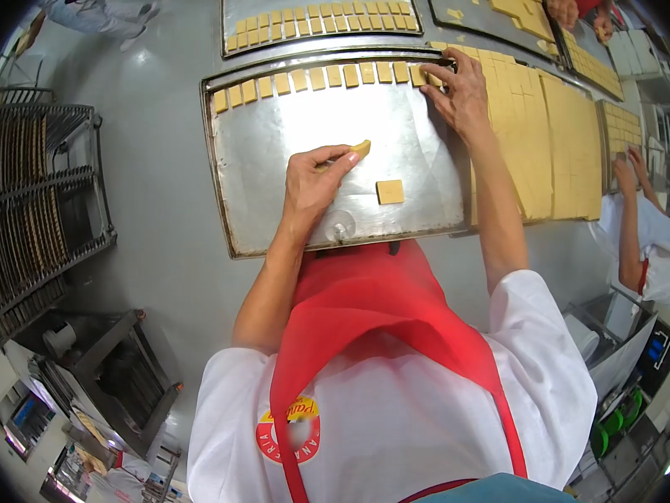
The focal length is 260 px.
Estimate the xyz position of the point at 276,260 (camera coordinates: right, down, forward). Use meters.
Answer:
(-0.077, 0.012, 0.337)

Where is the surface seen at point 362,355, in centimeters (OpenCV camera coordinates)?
(2.8, 10.4, 24.4)

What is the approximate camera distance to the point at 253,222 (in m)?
0.42

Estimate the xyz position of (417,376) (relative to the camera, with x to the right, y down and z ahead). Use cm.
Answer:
(7.5, 11.3, 20.8)

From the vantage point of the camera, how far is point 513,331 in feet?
0.80

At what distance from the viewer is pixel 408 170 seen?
1.341 ft

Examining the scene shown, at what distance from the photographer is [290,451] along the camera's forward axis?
16.0cm

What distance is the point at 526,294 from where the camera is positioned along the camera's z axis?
25.7 centimetres

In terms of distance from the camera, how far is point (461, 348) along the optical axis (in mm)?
225

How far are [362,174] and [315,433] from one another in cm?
36.6

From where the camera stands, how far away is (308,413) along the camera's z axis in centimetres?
18.9

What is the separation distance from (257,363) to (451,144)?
0.47 metres

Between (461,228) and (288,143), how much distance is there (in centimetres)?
34.1

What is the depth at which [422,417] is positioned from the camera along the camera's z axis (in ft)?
0.54

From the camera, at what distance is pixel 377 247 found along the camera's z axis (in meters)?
0.58
